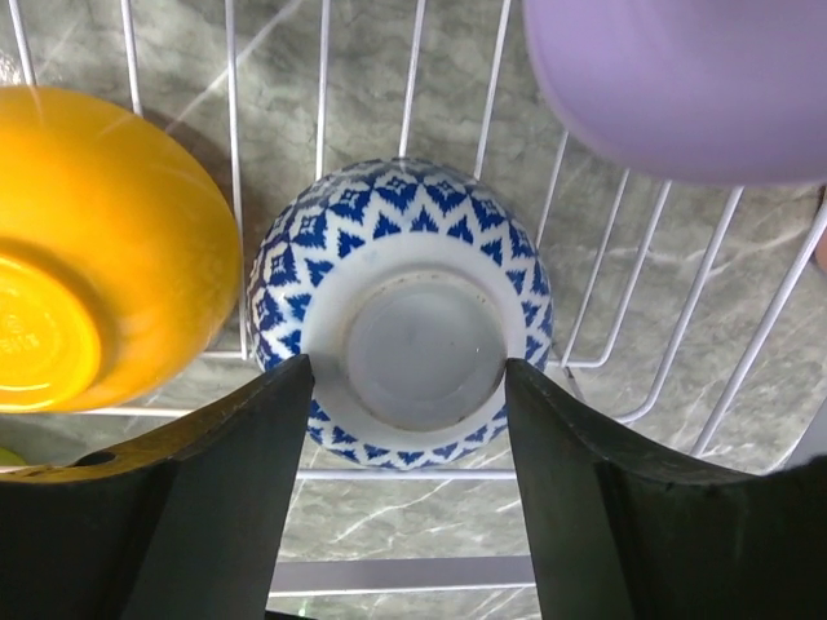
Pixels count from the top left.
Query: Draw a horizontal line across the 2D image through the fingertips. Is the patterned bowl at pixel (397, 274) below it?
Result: no
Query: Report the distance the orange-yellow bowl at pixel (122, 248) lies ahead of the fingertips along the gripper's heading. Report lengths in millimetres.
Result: 20 mm
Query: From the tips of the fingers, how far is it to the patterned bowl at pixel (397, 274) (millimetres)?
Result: 29 mm
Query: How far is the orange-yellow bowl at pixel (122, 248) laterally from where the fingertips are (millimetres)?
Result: 79 mm to the left
